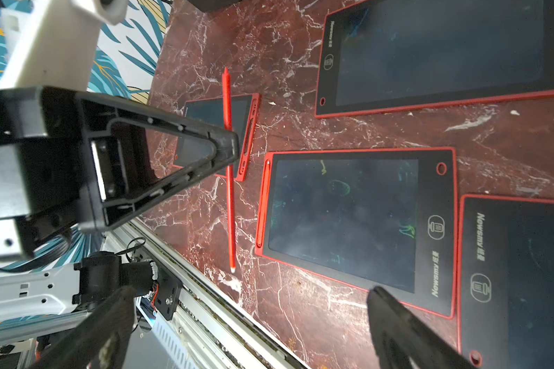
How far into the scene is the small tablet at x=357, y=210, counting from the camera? That's 10.5 in.
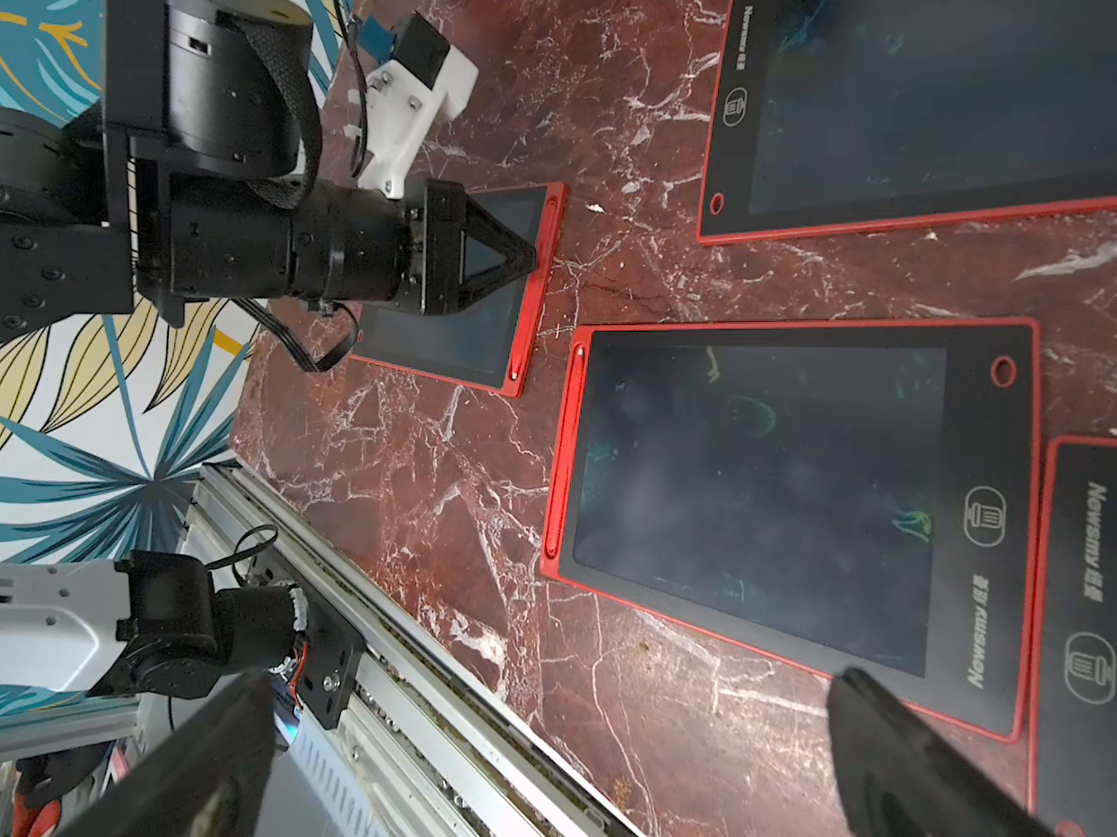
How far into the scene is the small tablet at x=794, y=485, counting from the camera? That's 10.0 in.
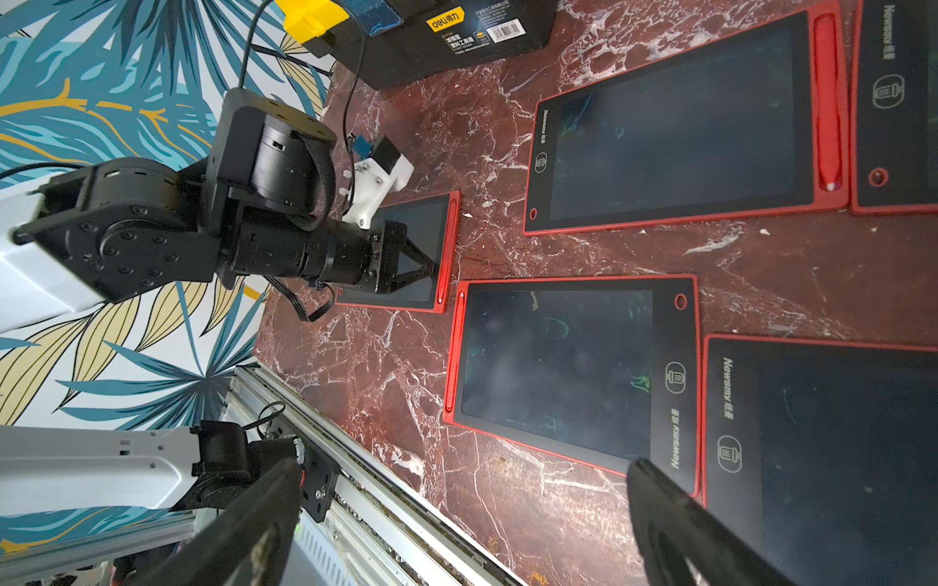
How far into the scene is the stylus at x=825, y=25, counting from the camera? That's 9.0 in.
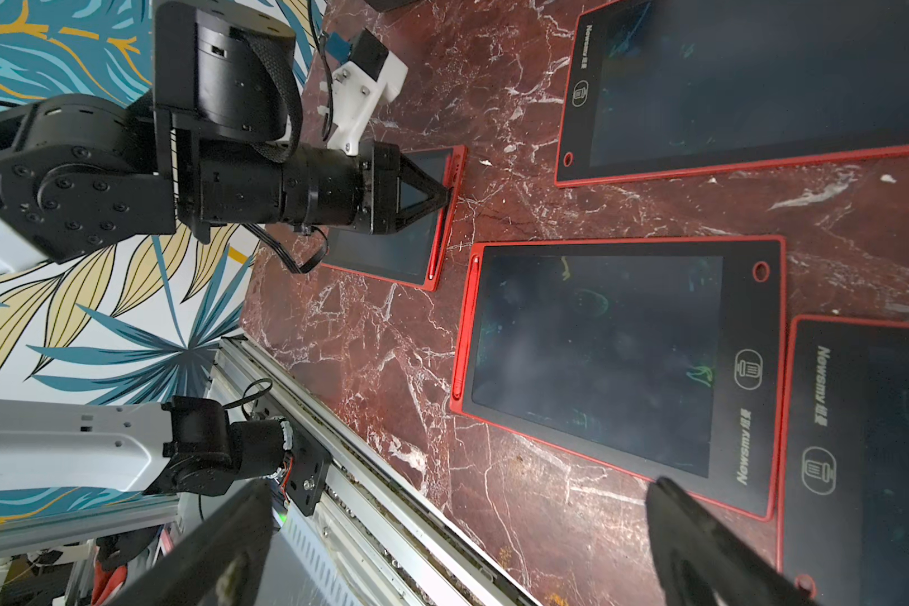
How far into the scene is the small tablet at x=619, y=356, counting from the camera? That's 10.0 in.
